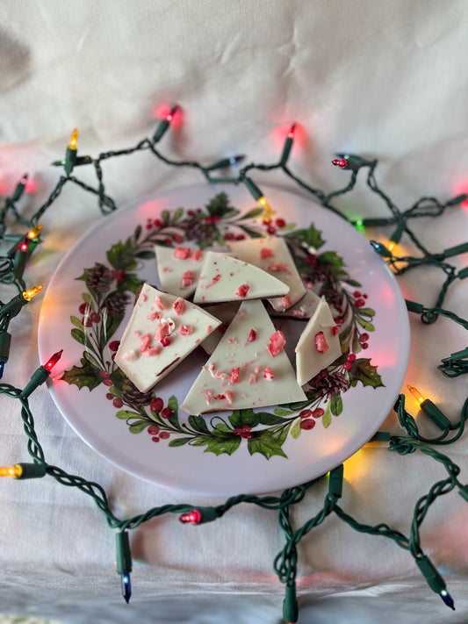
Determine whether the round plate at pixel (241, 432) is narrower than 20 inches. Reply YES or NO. YES.
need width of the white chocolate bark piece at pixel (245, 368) Approximately 3.1 inches.
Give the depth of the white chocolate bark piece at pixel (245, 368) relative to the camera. Approximately 21.7 inches.
